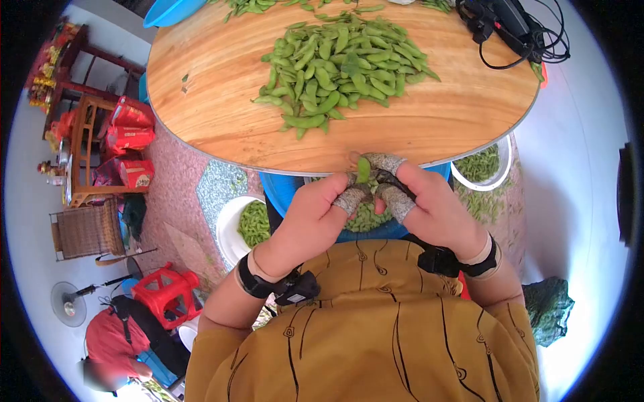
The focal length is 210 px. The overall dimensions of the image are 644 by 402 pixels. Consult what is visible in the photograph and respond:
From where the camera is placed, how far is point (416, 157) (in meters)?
0.25

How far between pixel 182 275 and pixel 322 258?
4.626 ft

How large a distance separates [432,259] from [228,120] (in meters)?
0.36

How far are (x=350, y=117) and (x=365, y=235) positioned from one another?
258 millimetres

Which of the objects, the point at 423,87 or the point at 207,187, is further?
the point at 207,187

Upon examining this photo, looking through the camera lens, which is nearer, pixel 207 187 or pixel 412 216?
pixel 412 216

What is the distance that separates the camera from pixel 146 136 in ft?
3.79

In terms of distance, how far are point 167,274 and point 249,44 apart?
1.70 metres

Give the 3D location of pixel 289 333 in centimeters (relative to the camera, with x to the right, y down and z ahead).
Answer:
(-3.1, 14.4, 17.8)

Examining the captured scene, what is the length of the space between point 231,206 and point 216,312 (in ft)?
1.93

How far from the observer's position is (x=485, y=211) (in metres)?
0.89

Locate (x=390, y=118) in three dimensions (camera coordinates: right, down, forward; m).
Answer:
(0.095, -0.103, 0.252)

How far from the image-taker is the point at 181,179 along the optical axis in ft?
3.96

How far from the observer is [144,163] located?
1206 mm

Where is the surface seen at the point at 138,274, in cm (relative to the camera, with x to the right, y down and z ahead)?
(-191.8, 83.8, 142.6)

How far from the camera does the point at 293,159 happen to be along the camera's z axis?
11.01 inches

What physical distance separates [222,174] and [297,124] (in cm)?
105.0

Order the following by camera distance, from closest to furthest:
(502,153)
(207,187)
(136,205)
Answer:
(502,153)
(207,187)
(136,205)

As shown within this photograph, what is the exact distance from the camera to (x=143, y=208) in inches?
50.64

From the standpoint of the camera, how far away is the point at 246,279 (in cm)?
21.9

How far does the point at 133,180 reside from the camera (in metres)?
1.09

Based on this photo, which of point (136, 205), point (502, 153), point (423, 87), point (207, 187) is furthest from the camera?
point (136, 205)
